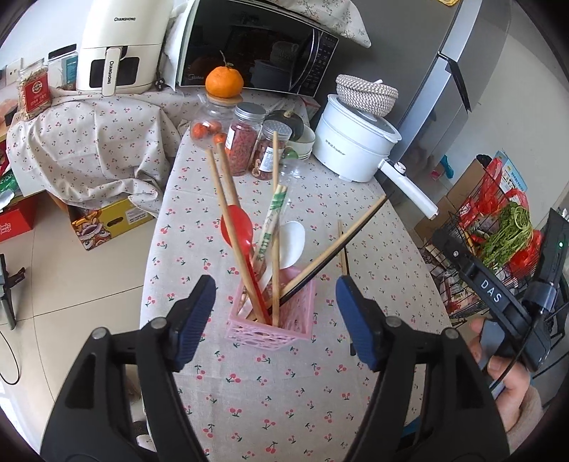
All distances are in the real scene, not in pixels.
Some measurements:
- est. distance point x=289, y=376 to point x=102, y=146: 60.9 centimeters.
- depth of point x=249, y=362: 23.0 centimeters.
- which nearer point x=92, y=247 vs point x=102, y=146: Point x=102, y=146.
